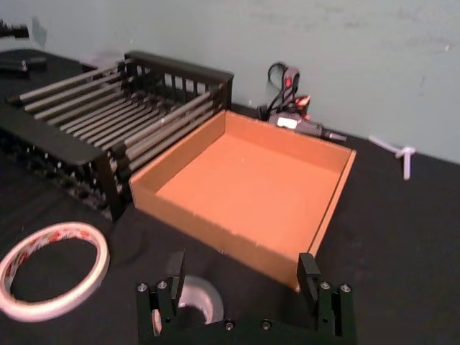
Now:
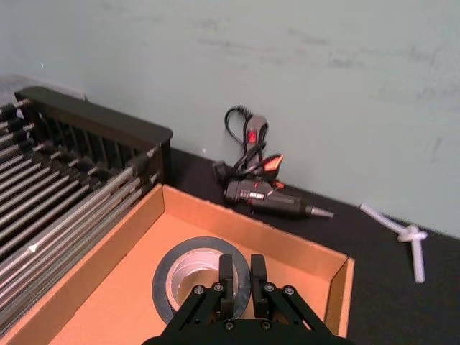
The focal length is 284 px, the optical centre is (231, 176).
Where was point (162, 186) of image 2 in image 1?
[225, 111]
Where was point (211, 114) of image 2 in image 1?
[258, 70]
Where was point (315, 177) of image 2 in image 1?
[334, 115]
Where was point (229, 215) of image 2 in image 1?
[271, 128]
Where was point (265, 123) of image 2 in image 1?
[297, 73]
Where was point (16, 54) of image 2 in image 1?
[113, 34]
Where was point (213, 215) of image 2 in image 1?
[259, 130]
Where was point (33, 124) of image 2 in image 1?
[133, 77]
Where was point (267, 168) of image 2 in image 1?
[298, 104]
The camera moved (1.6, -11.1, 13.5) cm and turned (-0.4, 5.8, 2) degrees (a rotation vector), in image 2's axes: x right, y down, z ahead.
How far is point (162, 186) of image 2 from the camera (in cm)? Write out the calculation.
In image 1: (225, 111)
Lens distortion: small
Without the rotation = (225, 111) rotated by (0.4, -5.8, -2) degrees = (194, 109)
Shift in y = 109 − 186 = -77 px
Pixels from centre = 109 − 176 = -67 px
Depth = (focal length × move down − pixels from centre × move ahead) ÷ shift = (284 × (-11.1) − (-67) × 13.5) ÷ (-77) = (-3152.4 − (-904.5)) ÷ (-77) = -2247.9 ÷ (-77) = 29.2 cm
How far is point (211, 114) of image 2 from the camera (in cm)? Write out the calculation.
In image 1: (258, 70)
Lens distortion: small
Without the rotation = (258, 70) rotated by (0.4, -5.8, -2) degrees = (225, 68)
Shift in y = 68 − 114 = -46 px
Pixels from centre = 68 − 176 = -108 px
Depth = (focal length × move down − pixels from centre × move ahead) ÷ shift = (284 × (-11.1) − (-108) × 13.5) ÷ (-46) = (-3152.4 − (-1458)) ÷ (-46) = -1694.4 ÷ (-46) = 36.8 cm
